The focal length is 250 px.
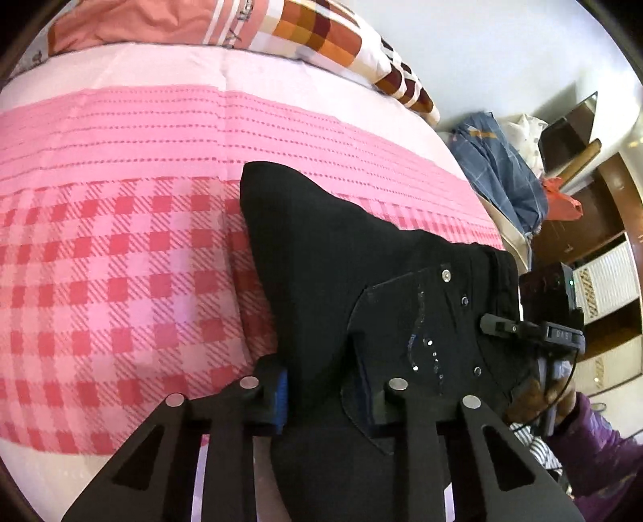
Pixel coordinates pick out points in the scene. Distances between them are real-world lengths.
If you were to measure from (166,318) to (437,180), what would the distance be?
1.405 ft

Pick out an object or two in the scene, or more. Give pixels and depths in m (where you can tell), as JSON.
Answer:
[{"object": "pillows", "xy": [321, 31]}, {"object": "pocket", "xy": [434, 329], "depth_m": 0.150}, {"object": "bed", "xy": [120, 240], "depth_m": 0.102}]

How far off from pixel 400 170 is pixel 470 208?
0.784ft

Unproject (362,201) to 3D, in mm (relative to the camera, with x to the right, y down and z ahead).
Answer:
(37, -66, 224)

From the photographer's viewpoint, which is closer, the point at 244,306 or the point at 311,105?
the point at 244,306

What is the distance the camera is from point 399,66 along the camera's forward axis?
0.399 metres

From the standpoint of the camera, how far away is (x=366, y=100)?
366 mm

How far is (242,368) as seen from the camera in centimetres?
11.7

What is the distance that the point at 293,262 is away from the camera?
111 mm

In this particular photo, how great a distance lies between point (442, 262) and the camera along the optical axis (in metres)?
0.170

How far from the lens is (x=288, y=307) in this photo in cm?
10.7

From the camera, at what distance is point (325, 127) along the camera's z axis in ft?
0.815

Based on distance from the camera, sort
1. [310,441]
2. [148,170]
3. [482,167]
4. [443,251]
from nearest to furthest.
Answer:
[310,441] < [148,170] < [443,251] < [482,167]

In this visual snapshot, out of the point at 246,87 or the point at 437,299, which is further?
the point at 246,87

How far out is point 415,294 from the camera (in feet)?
0.490

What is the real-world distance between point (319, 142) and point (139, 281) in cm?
20.6

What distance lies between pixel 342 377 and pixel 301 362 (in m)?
0.022

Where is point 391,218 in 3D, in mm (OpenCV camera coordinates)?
(70, -54, 240)
